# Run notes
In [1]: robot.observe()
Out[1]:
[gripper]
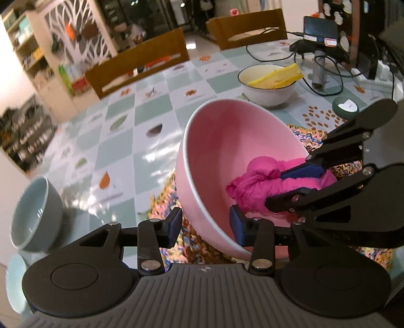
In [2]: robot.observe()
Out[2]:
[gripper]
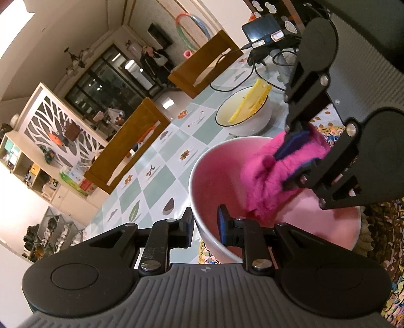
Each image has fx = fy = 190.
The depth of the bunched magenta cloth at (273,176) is 17 centimetres.
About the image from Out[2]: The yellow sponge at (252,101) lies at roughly 29 centimetres from the camera.
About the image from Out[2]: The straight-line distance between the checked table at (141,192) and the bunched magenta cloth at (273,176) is 43 centimetres.
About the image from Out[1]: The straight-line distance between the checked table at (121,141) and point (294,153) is 35 centimetres.
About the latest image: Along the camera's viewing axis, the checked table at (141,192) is 51 centimetres out.
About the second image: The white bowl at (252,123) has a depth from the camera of 31 centimetres.
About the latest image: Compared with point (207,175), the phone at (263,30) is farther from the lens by 17 centimetres.
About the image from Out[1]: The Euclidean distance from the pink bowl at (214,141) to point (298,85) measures 34 centimetres.
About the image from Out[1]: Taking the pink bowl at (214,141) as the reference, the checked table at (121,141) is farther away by 22 centimetres.
